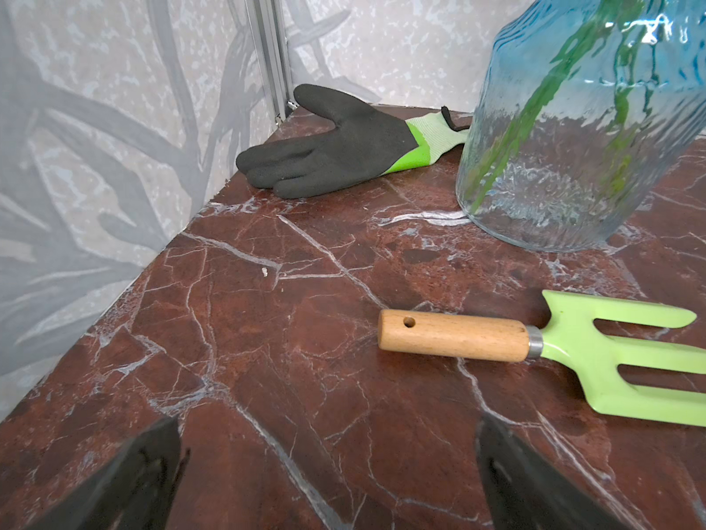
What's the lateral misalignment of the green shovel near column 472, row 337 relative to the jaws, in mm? right by 80 mm
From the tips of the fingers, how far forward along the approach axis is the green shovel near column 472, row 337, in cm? around 6.5 cm
